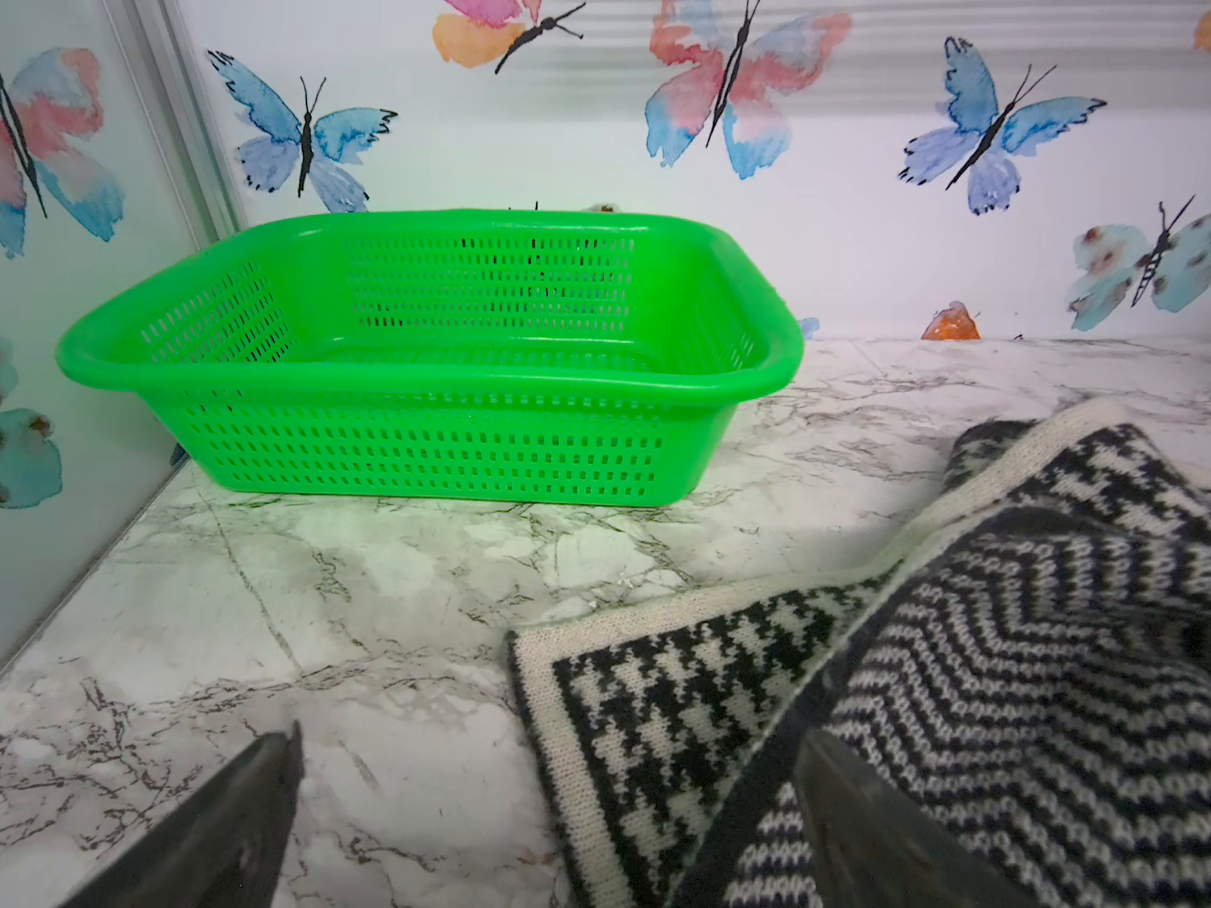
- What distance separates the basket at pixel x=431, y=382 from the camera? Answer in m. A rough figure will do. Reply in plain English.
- The basket at pixel x=431, y=382 is at a depth of 0.22m.
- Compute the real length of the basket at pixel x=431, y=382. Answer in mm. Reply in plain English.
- The physical length of the basket at pixel x=431, y=382 comes to roughly 344mm.
